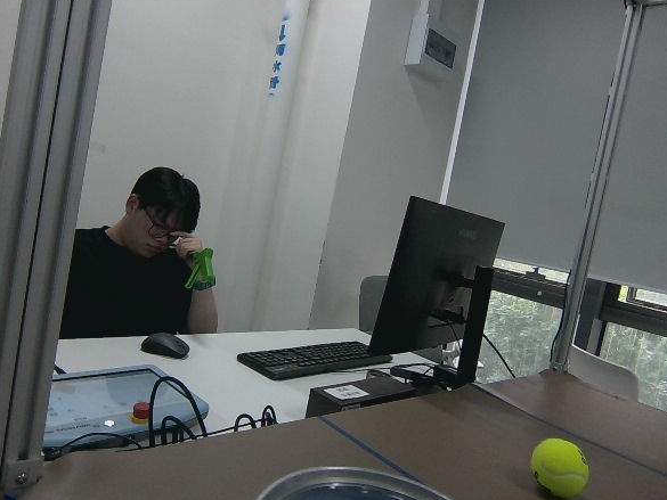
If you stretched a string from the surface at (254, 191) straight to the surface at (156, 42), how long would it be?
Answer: roughly 0.74 metres
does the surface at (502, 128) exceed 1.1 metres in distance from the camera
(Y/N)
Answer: Y
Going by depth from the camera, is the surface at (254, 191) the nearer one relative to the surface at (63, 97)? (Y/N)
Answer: N
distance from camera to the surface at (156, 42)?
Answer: roughly 2.15 metres
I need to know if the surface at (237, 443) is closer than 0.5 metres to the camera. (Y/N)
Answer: N
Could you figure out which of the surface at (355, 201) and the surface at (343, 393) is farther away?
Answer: the surface at (355, 201)
